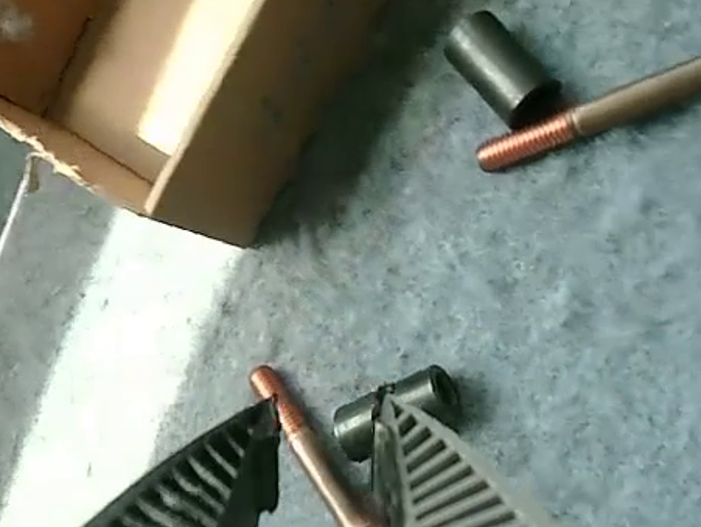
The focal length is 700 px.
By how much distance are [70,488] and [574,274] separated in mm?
215

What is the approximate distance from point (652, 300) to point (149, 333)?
18.1 centimetres

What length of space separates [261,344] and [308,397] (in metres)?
0.027

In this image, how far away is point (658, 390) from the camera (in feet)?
0.595

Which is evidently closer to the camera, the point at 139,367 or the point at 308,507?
the point at 308,507

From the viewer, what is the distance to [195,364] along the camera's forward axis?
25.9 centimetres

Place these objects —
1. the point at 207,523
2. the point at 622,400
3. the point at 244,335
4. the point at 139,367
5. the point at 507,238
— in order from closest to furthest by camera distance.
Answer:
the point at 207,523 < the point at 622,400 < the point at 507,238 < the point at 244,335 < the point at 139,367

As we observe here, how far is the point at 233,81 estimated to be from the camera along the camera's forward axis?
0.213 metres

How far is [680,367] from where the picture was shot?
0.591 feet

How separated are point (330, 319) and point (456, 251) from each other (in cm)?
4.8

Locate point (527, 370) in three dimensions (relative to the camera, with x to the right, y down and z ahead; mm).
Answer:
(50, 30, 198)

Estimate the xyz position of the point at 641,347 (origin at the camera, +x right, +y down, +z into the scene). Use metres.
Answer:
(0.076, 0.022, 0.185)

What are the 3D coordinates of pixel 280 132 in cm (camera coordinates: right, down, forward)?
(-2.4, -4.4, 23.9)

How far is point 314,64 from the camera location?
0.237 m

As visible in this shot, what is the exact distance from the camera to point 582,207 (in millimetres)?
200

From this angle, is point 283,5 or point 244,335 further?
point 244,335

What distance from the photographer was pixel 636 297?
188mm

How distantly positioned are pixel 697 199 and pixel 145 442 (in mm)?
204

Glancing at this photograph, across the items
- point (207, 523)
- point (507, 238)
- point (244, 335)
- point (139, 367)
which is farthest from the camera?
point (139, 367)

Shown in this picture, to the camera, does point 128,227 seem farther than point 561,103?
Yes

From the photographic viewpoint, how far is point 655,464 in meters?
0.178

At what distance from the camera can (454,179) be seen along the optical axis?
0.726 ft

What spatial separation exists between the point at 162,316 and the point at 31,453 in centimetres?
9.2
